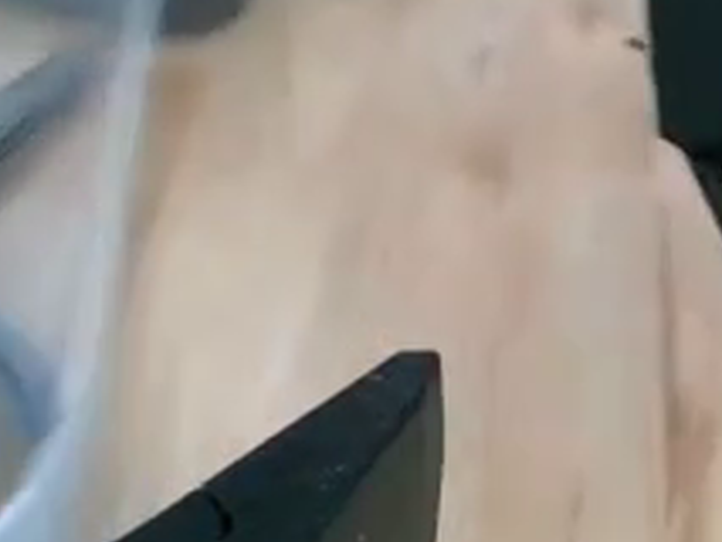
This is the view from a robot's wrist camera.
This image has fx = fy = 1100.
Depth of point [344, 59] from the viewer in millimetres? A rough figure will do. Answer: ~352 millimeters
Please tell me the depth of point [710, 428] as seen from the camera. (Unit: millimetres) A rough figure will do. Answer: ~283 millimeters
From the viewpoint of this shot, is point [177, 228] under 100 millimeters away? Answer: no
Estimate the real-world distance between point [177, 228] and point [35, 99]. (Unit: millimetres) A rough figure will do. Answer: ~53 millimeters
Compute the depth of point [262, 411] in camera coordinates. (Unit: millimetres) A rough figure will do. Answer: ~278 millimeters
